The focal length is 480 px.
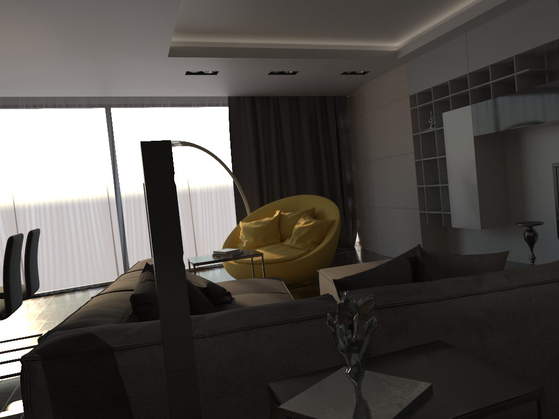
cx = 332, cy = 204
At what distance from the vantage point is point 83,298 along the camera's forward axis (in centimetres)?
586

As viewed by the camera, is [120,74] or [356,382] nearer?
[356,382]

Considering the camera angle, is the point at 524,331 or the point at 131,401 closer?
the point at 131,401

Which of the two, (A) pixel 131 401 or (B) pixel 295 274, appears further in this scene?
(B) pixel 295 274

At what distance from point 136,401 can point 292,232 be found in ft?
13.8

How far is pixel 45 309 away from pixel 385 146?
4.60 meters

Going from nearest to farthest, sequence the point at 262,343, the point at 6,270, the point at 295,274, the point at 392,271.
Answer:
the point at 262,343 → the point at 392,271 → the point at 6,270 → the point at 295,274

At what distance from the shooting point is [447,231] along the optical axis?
6113 millimetres

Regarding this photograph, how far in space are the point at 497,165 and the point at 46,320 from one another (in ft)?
16.1

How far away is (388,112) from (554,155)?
248 centimetres

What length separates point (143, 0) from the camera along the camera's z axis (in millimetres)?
3328

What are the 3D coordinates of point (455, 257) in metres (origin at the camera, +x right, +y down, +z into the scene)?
(0.54, 0.23, 2.12)

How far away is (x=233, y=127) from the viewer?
712 cm

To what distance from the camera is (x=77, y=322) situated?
1.85 m

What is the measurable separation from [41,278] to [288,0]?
16.0 feet

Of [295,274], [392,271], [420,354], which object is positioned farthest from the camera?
[295,274]

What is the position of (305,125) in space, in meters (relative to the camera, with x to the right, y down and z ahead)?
(-0.41, -1.25, 7.58)

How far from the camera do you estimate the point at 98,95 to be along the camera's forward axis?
240 inches

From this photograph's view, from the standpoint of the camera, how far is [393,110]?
6.28 m

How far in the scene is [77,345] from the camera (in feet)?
5.04

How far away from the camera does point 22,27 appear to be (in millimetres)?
3593

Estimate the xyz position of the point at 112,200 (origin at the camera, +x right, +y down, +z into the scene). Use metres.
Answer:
(-3.05, -0.06, 6.65)

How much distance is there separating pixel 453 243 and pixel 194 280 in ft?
12.9
